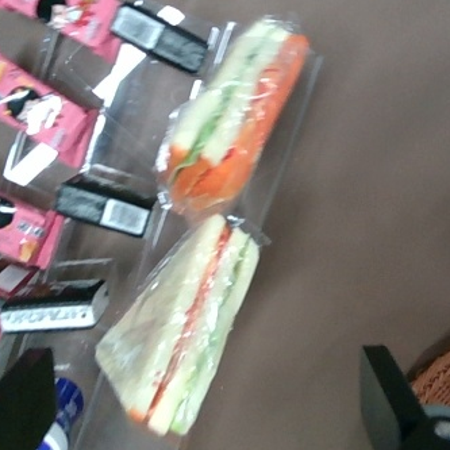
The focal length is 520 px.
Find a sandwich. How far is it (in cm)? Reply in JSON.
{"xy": [160, 354], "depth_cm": 31.9}
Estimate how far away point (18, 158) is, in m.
0.533
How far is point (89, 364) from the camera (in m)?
0.549
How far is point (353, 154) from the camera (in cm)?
55.0
